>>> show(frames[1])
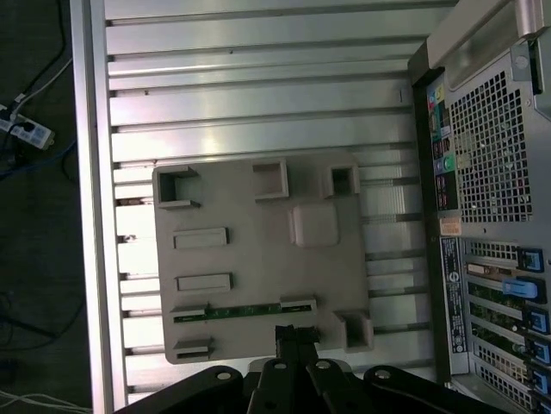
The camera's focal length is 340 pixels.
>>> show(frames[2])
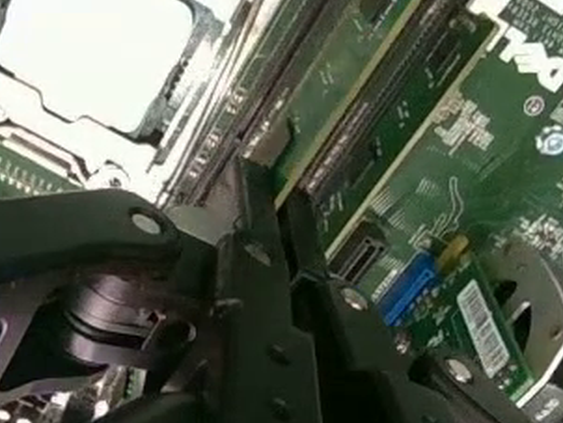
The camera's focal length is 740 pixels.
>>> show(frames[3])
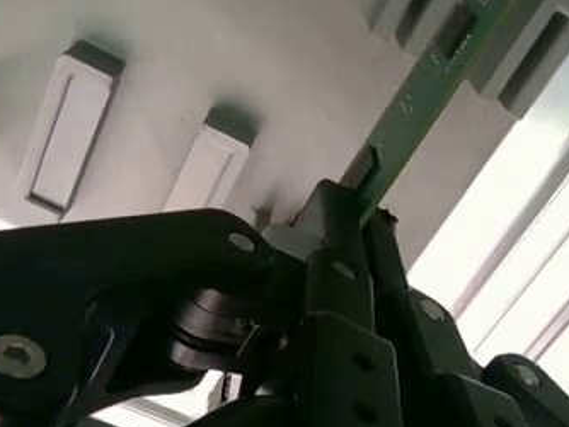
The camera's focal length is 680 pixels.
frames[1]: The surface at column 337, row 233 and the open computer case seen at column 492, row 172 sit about 147 millimetres from each other.
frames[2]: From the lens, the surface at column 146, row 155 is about 205 millimetres away.
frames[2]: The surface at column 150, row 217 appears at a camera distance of 119 millimetres.
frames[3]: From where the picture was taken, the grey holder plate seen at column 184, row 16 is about 209 millimetres away.
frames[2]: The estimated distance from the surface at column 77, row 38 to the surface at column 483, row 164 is 115 millimetres.
